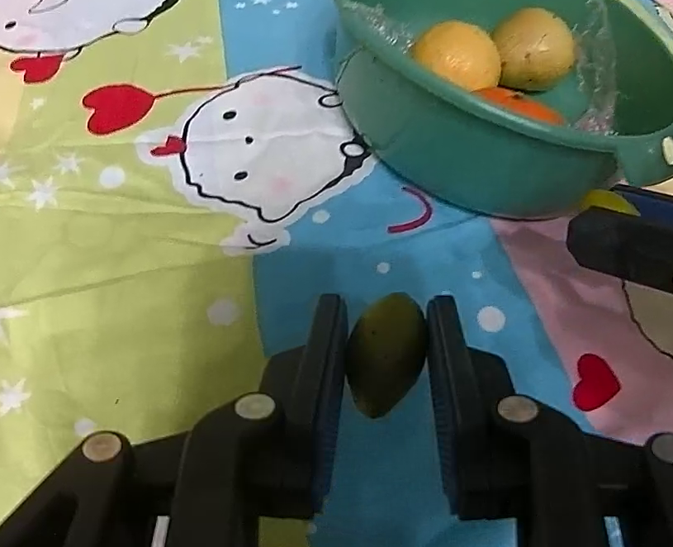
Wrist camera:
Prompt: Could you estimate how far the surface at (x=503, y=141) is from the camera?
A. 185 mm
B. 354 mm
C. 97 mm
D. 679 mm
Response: A. 185 mm

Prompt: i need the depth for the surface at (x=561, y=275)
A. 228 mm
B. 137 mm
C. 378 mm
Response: A. 228 mm

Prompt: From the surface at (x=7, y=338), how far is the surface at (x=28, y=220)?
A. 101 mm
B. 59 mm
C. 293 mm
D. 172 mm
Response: B. 59 mm

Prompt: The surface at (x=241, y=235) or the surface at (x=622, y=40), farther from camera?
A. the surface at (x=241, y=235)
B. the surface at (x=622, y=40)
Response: B. the surface at (x=622, y=40)

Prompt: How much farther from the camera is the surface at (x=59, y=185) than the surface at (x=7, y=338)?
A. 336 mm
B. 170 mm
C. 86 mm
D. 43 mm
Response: D. 43 mm

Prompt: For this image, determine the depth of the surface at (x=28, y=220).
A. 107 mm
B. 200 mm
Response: B. 200 mm

